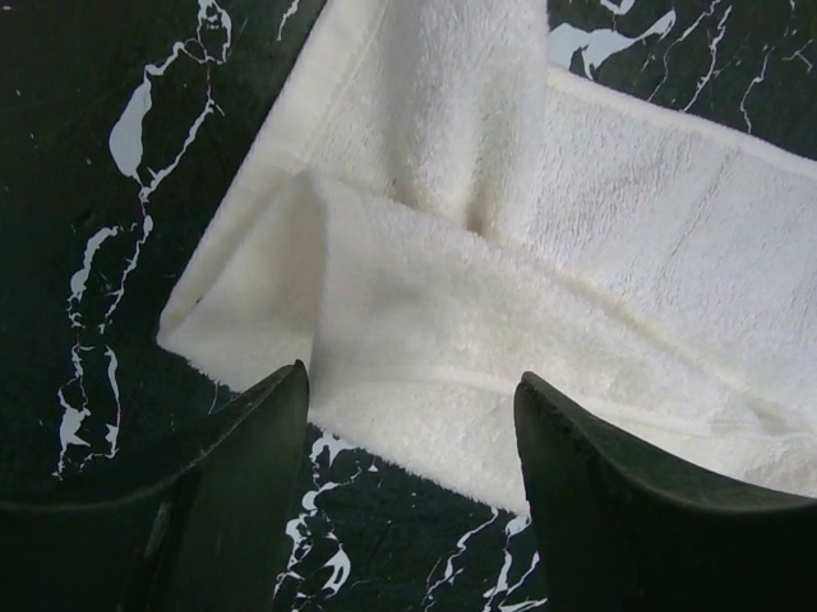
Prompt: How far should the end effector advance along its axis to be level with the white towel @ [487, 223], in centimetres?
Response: 6.1

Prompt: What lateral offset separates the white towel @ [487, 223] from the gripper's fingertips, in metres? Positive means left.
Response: -0.026

